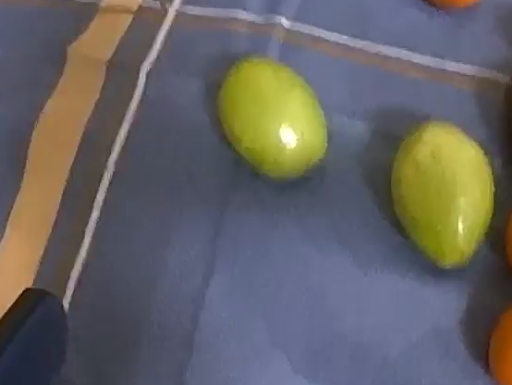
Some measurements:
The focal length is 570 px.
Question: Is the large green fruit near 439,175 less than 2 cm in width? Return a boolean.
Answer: false

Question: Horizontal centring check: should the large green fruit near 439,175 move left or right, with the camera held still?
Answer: left

